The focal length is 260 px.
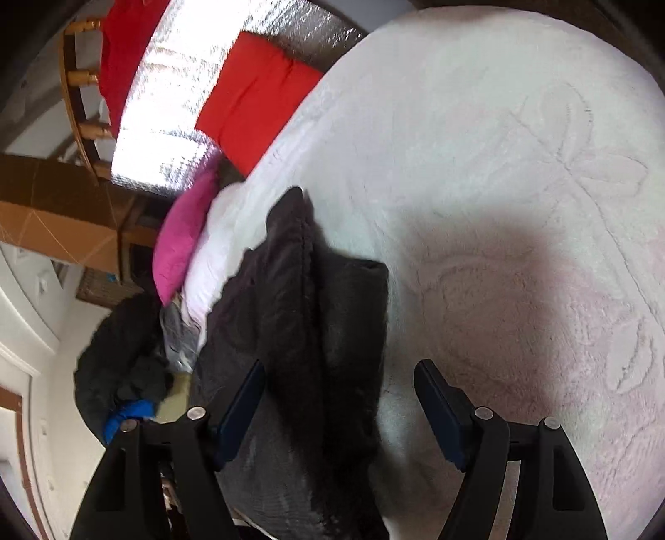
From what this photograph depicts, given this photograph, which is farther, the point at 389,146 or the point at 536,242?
the point at 389,146

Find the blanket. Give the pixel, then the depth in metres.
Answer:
(519, 207), 0.095 metres

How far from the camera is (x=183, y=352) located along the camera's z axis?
78.3 cm

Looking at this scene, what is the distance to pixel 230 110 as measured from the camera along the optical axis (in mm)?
582

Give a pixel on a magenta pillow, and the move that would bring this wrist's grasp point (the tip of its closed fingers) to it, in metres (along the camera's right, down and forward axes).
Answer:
[183, 237], offset (-0.418, -0.184, 0.466)

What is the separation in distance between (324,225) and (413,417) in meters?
0.179

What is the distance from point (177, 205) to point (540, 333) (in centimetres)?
89.8

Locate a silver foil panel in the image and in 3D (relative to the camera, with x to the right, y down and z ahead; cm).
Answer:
(166, 104), at (-60.2, -66.4, 56.2)

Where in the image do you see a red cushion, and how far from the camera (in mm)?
(257, 100), 532 mm

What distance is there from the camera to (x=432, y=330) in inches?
4.87

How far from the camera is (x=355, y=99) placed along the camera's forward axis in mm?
249

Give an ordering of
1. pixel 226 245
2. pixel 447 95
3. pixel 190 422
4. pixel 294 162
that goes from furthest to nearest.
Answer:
pixel 226 245
pixel 294 162
pixel 447 95
pixel 190 422

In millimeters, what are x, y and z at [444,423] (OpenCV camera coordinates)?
(38, 46, 75)

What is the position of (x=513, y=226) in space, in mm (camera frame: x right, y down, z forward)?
(84, -31, 97)

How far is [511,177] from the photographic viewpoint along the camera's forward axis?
99mm

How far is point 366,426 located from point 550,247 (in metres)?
0.132

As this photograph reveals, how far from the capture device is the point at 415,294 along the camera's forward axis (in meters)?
0.138

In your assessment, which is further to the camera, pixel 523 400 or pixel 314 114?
pixel 314 114

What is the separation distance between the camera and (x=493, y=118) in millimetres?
107

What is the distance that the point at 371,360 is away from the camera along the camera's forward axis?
13.9cm

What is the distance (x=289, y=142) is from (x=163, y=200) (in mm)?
890
